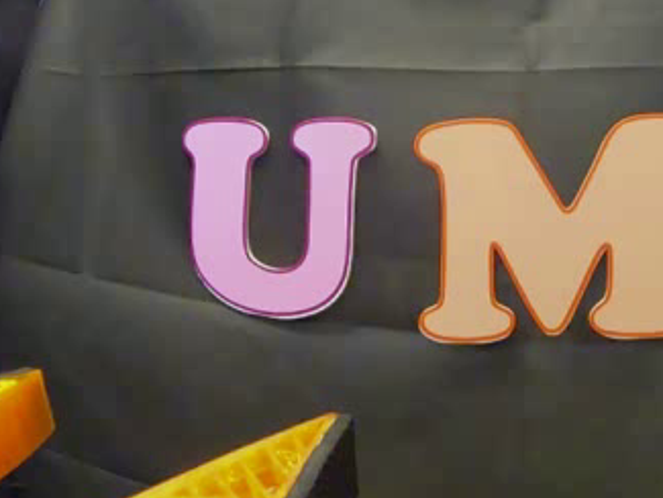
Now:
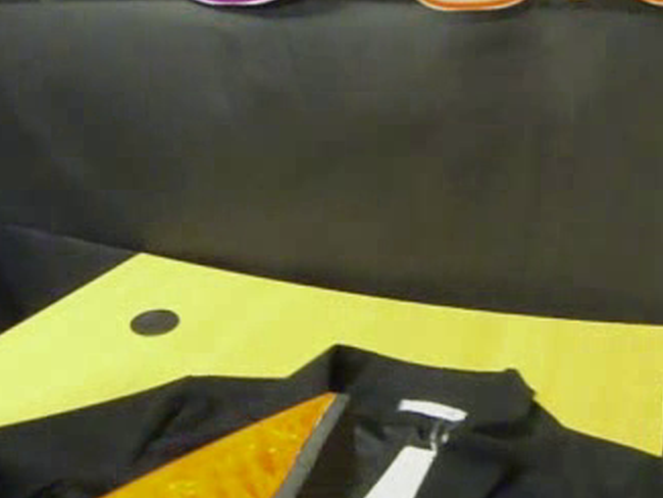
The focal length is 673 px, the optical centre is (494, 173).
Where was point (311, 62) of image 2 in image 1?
[330, 370]
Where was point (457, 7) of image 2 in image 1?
[454, 340]
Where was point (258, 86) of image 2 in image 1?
[282, 385]
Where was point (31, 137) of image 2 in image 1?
[69, 388]
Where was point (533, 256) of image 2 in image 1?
out of view
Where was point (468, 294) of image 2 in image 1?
out of view
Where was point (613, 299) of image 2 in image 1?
out of view
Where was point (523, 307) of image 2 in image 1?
out of view
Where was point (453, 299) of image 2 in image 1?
out of view
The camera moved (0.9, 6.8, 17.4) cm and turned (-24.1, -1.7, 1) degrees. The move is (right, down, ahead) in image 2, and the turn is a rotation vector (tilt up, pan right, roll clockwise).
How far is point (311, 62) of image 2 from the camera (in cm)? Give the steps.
Match in image 1: (330, 370)
Lens distortion: too large to triangulate
Depth ≈ 67.8 cm
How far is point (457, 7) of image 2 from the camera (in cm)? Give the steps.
Match in image 1: (454, 340)
Lens distortion: too large to triangulate
Depth ≈ 63.3 cm
